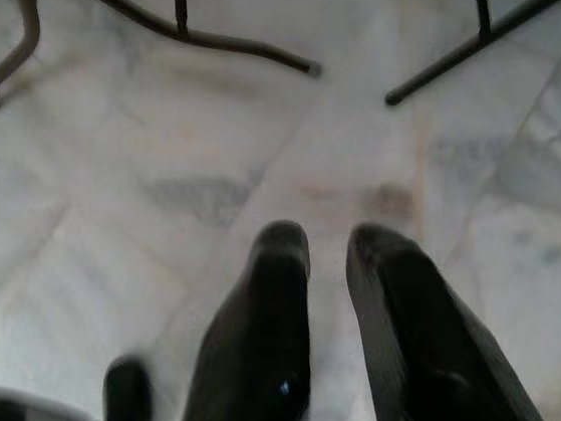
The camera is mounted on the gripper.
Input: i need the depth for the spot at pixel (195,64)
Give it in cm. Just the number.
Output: 78.9
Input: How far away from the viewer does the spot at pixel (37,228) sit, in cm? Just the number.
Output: 73.4
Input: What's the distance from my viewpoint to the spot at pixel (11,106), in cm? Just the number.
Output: 82.0
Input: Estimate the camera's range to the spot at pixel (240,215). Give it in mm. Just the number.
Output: 692
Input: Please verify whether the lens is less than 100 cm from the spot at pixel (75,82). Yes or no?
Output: yes
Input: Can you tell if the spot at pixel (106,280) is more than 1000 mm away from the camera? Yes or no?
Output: no
